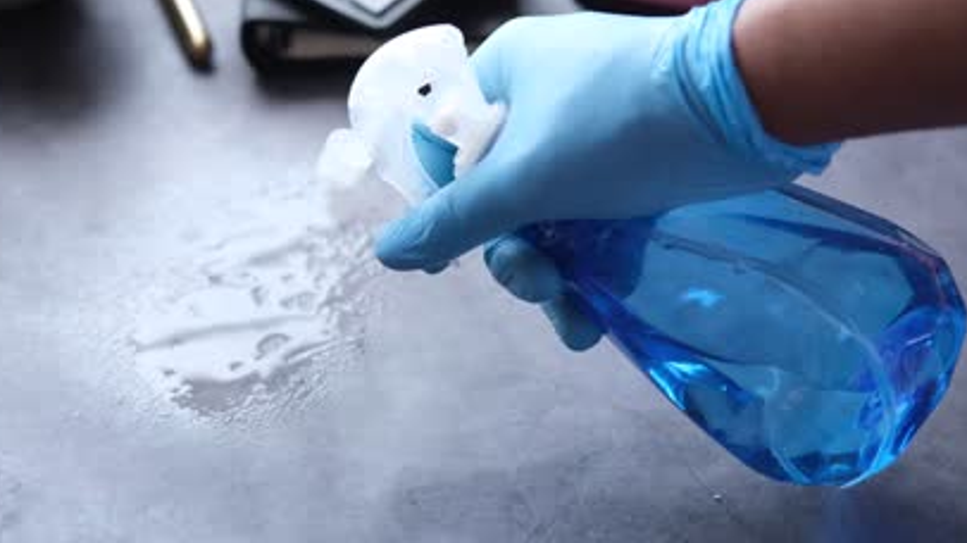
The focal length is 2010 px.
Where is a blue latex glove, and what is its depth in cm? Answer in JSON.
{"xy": [596, 141], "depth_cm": 69.0}
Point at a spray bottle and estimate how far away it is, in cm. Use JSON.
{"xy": [706, 284], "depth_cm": 72.8}
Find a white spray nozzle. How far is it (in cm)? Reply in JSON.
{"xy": [408, 103], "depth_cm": 72.1}
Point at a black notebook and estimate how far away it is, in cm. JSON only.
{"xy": [341, 44], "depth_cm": 89.8}
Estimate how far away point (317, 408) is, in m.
0.774
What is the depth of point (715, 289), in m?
0.727
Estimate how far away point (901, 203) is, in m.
0.847
